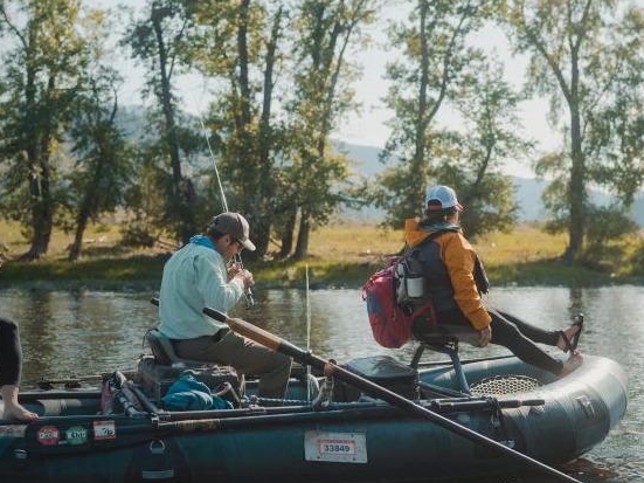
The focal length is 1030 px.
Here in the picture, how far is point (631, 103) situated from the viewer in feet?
125

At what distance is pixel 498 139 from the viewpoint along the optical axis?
37.3 m

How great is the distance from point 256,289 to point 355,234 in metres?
20.3

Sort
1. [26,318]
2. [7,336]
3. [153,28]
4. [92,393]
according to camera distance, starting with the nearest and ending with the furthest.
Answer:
1. [7,336]
2. [92,393]
3. [26,318]
4. [153,28]

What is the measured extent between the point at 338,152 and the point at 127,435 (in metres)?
29.8

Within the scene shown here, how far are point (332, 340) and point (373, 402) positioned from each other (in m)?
9.08

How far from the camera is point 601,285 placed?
31925mm

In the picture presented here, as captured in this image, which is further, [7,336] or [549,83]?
[549,83]

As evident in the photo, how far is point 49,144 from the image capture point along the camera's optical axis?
120 ft

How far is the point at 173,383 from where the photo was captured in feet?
29.0

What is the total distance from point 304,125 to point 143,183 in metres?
6.32

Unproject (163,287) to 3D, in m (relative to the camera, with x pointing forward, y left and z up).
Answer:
(8.95, 1.38, -0.40)

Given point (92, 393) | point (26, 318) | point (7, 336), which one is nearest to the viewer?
point (7, 336)

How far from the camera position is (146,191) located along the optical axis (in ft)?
121

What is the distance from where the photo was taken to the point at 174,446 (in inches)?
323

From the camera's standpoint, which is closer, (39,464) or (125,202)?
(39,464)

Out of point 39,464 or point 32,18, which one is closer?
point 39,464

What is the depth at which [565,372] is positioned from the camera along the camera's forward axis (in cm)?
1029

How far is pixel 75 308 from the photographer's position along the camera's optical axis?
23.6 meters

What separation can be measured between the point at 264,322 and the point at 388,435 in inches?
471

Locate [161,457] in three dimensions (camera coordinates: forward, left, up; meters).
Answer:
(8.17, 1.27, -1.72)

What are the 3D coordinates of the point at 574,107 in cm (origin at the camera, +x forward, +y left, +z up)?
(3808, -918, 490)

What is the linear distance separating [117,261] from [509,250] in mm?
14716
